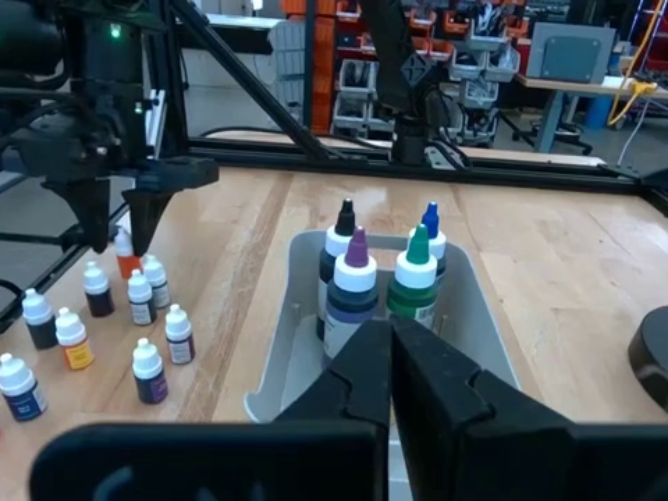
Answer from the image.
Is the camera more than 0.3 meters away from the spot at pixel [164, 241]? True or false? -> true
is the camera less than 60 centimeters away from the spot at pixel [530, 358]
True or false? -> true
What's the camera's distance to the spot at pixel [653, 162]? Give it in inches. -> approximately 125 inches
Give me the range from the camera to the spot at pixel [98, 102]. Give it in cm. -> approximately 36 centimeters
